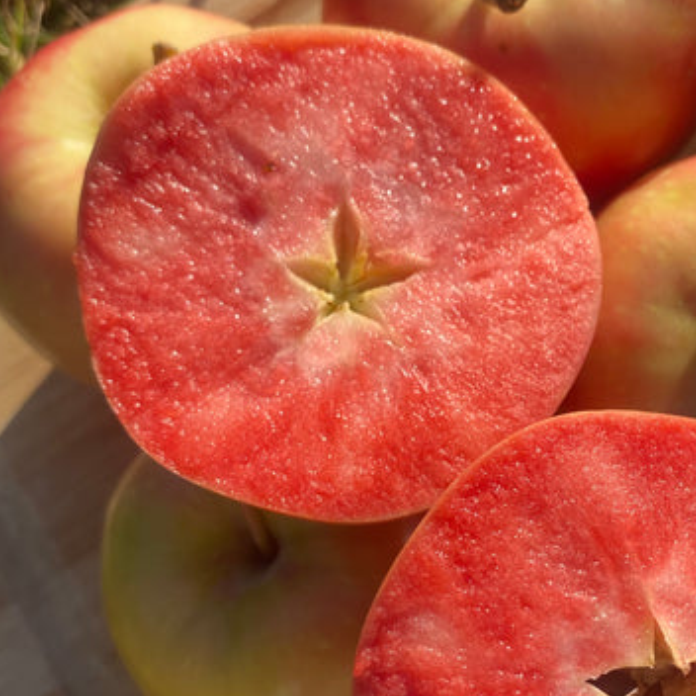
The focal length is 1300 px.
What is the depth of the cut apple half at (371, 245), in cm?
17.8
